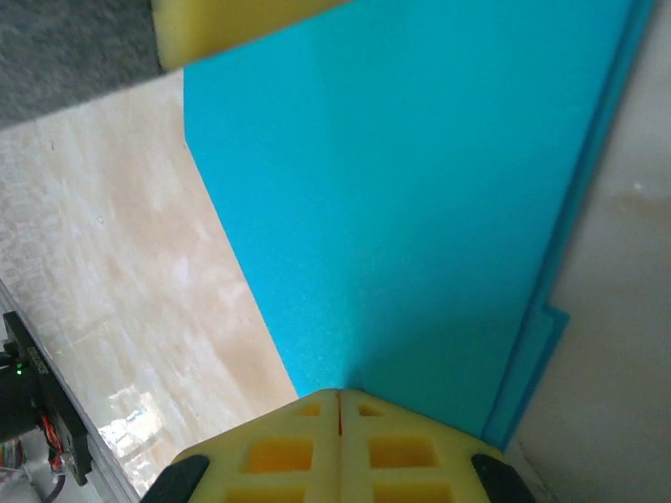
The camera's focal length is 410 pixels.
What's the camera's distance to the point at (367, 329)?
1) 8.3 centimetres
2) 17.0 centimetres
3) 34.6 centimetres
1
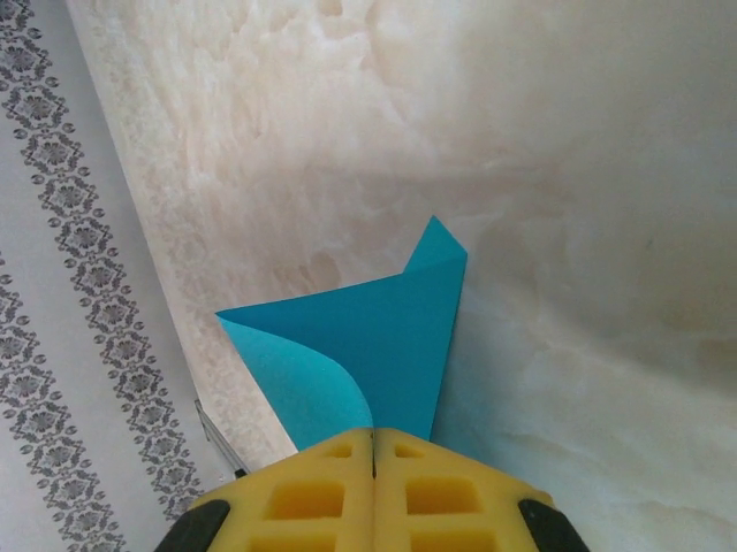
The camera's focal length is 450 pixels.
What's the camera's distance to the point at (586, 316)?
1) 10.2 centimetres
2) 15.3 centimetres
1
